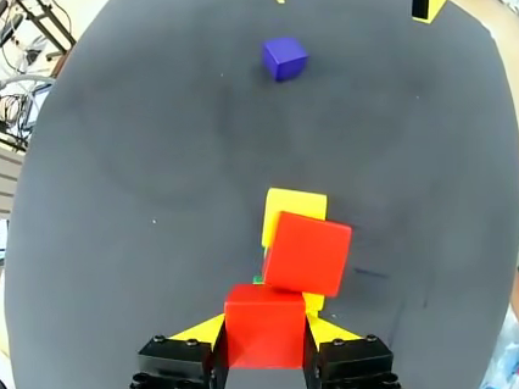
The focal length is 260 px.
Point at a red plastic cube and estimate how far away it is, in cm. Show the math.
Pixel: (306, 257)
Endpoints: (271, 248), (345, 263)
Size in the image = √((345 - 271)² + (263 - 248)²) = 76 px
Real size ≈ 3.0 cm
Depth = focal length × real size / size in the image = 260 × 3.0 / 76 = 10.3 cm
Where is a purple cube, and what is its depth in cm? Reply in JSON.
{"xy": [284, 55], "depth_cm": 19.7}
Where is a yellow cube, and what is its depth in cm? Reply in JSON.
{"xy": [282, 201], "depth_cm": 12.9}
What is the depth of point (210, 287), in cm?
20.8
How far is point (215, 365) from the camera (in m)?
0.08
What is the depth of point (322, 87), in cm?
22.6
